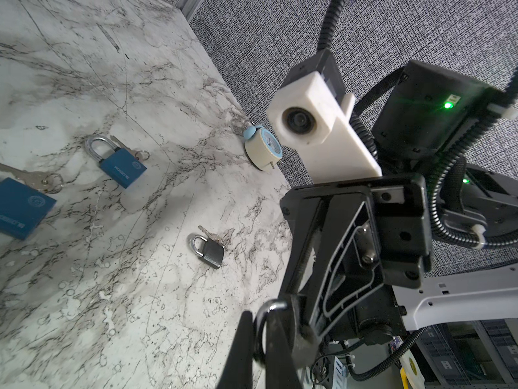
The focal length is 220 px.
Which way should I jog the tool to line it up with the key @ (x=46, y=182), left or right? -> left
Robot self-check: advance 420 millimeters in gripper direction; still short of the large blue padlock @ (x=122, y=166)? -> nope
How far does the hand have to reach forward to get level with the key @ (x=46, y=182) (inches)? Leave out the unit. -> 4.9
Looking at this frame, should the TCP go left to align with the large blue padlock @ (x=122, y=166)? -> yep
